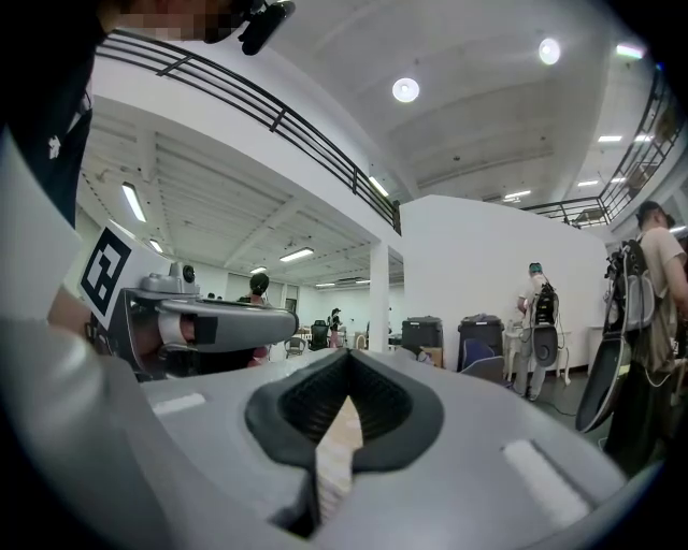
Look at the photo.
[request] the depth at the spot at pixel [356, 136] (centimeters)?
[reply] 306.4
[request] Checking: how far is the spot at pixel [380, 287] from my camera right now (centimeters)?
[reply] 244.4
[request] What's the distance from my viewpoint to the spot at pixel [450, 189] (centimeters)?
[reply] 535.4
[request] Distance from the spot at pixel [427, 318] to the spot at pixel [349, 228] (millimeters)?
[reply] 1786
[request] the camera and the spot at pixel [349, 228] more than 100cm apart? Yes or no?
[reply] yes
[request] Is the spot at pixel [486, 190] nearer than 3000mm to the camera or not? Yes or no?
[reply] no
